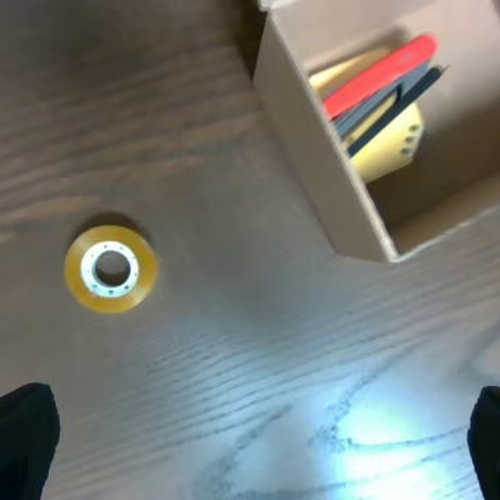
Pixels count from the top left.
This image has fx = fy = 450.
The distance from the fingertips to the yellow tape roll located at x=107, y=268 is 0.230 metres.
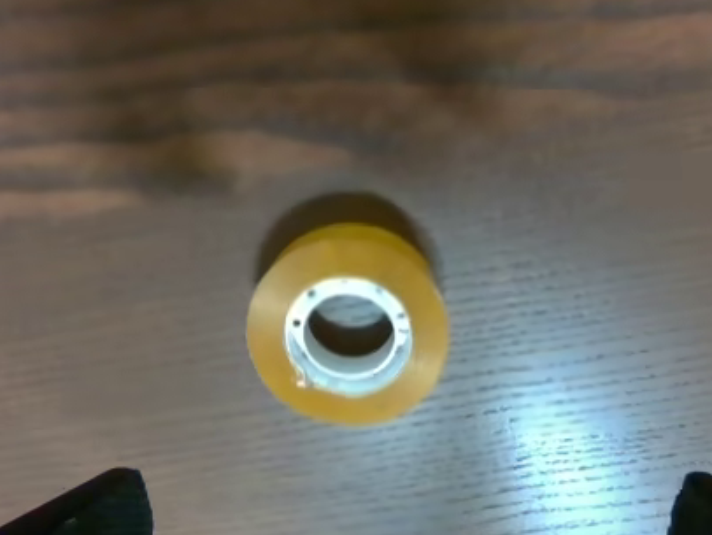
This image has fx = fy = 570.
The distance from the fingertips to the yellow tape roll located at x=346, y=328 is 0.084 metres.
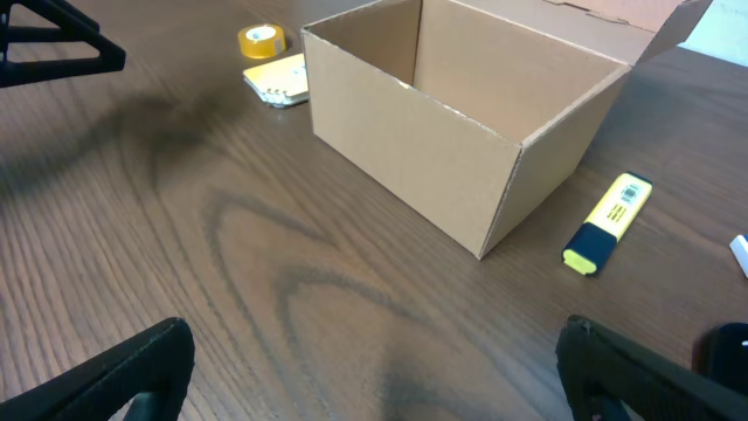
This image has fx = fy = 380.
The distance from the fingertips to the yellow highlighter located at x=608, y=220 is 0.246 metres.
